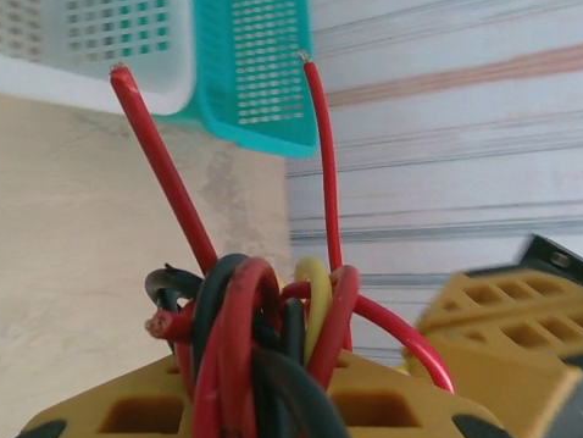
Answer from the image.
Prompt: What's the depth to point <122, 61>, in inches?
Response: 12.8 inches

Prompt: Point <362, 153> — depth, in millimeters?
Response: 773 millimeters

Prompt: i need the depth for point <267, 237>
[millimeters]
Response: 674 millimeters

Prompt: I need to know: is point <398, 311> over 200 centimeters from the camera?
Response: no

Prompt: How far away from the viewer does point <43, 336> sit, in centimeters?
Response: 32.5 centimeters

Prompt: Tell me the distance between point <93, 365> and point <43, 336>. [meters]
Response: 0.056 meters

